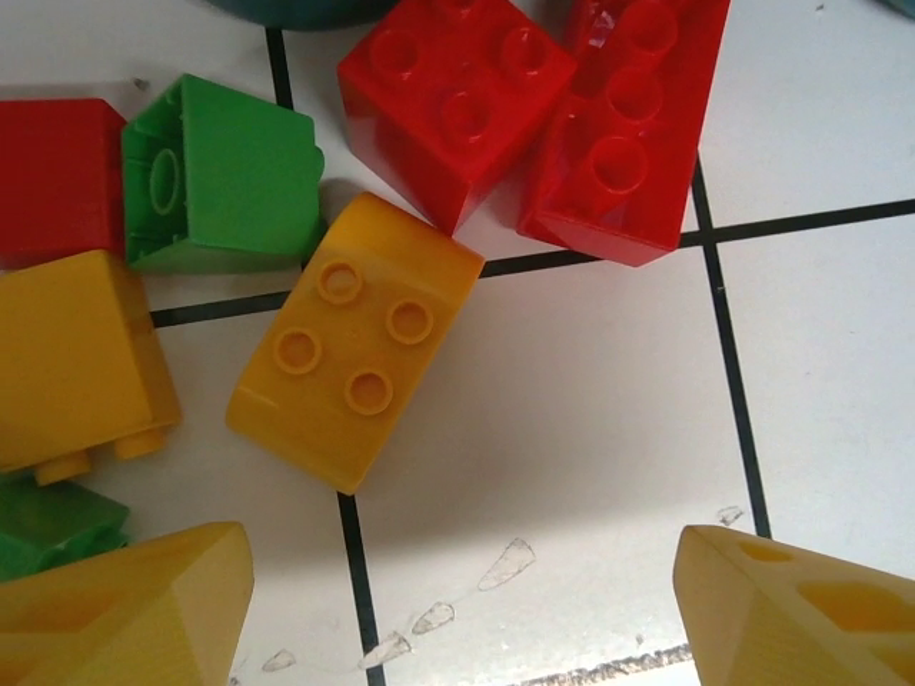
If x runs from the photo's left edge rightward, is the flatter green brick at pixel (223, 165)'s x minus the red lego at pixel (455, 82)'s x positive?
=> no
Applying a synthetic depth-of-field filter focused right near the lens, which would lose more detail, the tile at pixel (811, 106) or the red lego at pixel (455, 82)?
=> the tile
Pulling the flatter green brick at pixel (223, 165) to centre it in the picture: is the trailing edge its right or left side?
=> left
Of left or right, which half of the picture contains the tile at pixel (811, 106)?
=> right
Suppose someone at the camera is told the red lego at pixel (455, 82) is leftward of the tile at pixel (811, 106). Were they told the truth?
=> yes
Moving the red lego at pixel (455, 82) and the tile at pixel (811, 106) only sideways so that one eclipses the other as seen from the camera, which does the eclipsing, the tile at pixel (811, 106) or the red lego at pixel (455, 82)?
=> the red lego
